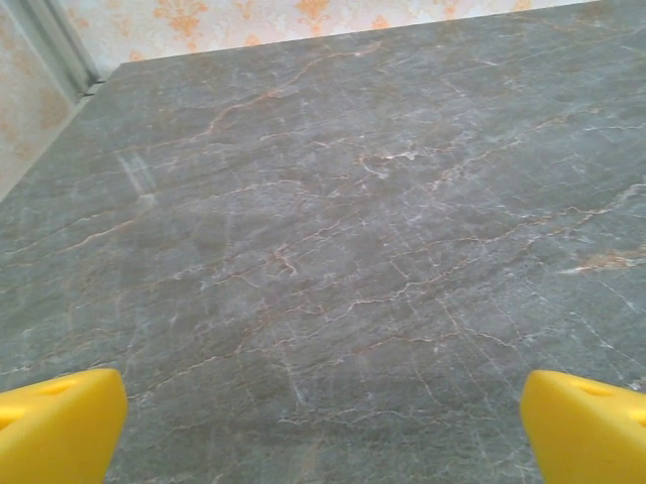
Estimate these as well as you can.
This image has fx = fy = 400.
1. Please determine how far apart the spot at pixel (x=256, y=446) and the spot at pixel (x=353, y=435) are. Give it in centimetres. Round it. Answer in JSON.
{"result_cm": 4}
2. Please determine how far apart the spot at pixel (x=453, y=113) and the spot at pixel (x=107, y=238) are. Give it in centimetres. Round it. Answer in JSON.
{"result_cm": 25}
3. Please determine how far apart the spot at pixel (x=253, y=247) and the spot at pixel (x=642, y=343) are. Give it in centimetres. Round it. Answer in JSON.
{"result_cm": 18}
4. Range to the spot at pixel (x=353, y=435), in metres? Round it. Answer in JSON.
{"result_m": 0.15}
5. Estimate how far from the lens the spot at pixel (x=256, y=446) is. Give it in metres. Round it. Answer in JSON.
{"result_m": 0.15}
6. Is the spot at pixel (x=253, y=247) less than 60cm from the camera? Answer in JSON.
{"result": true}
